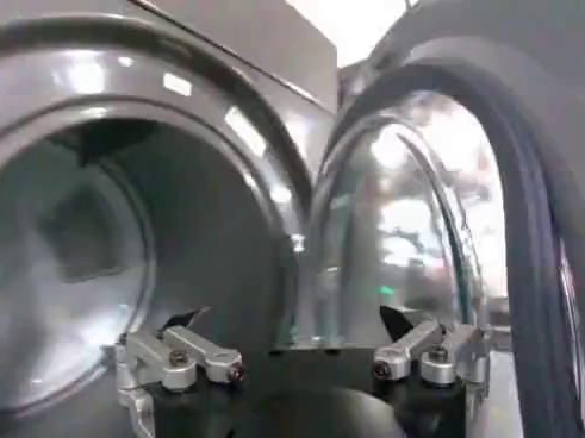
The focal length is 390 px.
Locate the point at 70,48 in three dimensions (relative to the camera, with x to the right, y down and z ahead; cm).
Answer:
(-21.2, -16.3, 36.9)

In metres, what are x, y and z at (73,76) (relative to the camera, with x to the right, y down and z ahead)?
(-0.211, -0.137, 0.371)

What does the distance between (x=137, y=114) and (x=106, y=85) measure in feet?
0.136

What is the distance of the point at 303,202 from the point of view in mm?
575

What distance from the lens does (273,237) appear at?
55.2 centimetres

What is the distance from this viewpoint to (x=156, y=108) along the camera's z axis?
43.8 cm

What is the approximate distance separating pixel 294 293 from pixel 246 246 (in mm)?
97

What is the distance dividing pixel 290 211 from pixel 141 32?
0.288 meters

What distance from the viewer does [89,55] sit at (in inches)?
15.05

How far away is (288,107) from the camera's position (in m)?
0.613

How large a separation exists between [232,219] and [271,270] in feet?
0.298

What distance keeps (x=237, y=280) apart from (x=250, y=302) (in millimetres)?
37

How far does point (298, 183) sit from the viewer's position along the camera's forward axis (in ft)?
1.868

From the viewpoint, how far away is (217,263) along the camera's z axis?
552mm

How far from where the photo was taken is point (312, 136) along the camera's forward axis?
0.656 m

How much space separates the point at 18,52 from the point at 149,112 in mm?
128

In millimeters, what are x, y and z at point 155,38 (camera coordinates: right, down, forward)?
(-148, -194, 419)

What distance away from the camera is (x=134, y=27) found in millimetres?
399
